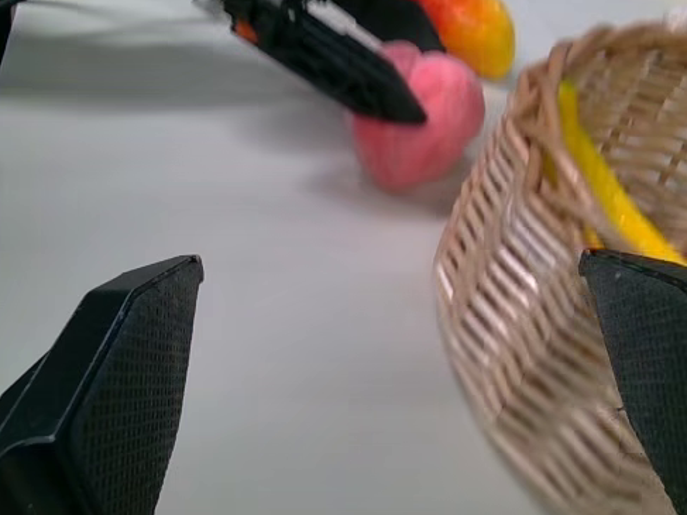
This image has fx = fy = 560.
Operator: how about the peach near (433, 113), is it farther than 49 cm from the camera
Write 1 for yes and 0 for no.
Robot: 0
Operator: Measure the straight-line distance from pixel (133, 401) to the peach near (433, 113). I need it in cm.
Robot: About 21.5 cm.
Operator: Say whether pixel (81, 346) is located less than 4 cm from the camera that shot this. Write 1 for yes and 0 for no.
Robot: 0
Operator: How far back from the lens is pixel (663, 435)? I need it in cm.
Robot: About 8.0 cm.
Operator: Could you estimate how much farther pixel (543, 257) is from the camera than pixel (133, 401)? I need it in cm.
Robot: About 9.6 cm.
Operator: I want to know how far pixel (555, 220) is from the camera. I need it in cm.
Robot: About 16.2 cm.
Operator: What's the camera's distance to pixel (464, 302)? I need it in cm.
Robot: About 21.0 cm.
